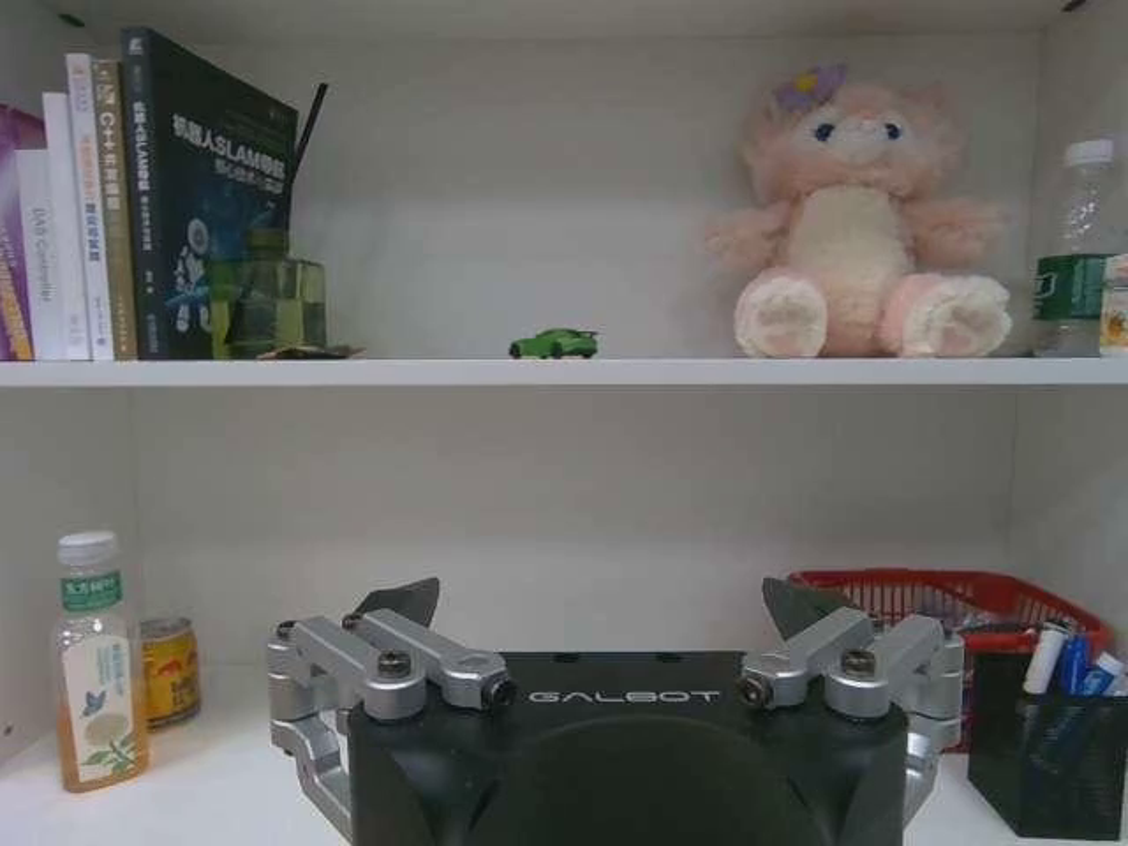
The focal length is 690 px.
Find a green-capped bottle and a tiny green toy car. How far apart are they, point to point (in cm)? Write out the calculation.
Green-capped bottle: at (94, 661), depth ≈ 54.5 cm
Tiny green toy car: at (556, 344), depth ≈ 55.1 cm
Gap in the image plane ≈ 44.5 cm
Depth gap = 55.1 - 54.5 = 0.6 cm
Total distance = √(gap in the image plane² + depth gap²) = √(44.5² + 0.6²) = 44.5 cm
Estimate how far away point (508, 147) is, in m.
0.710
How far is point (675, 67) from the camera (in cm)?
69.6
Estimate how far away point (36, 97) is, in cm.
62.2
